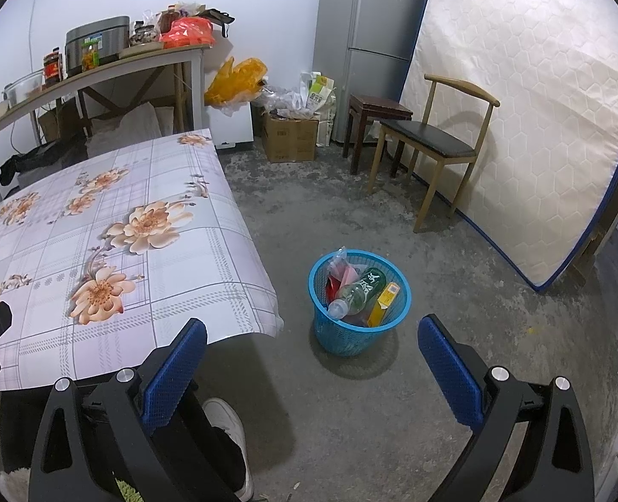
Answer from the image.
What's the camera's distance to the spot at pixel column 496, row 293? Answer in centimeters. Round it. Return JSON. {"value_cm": 91}
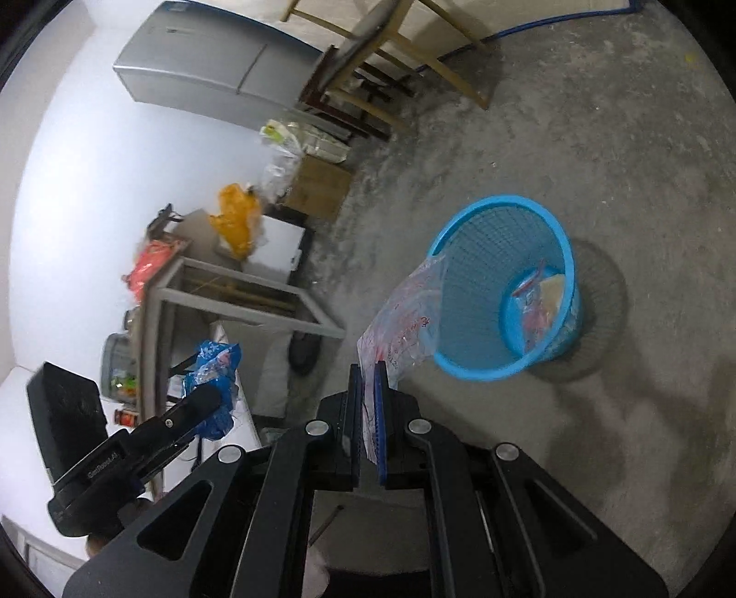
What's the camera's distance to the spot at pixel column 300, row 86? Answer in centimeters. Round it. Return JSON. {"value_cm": 122}
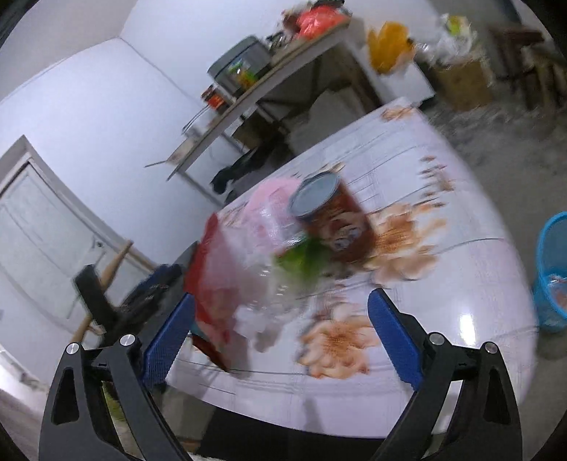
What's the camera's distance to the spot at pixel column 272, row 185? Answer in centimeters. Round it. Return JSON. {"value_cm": 36}
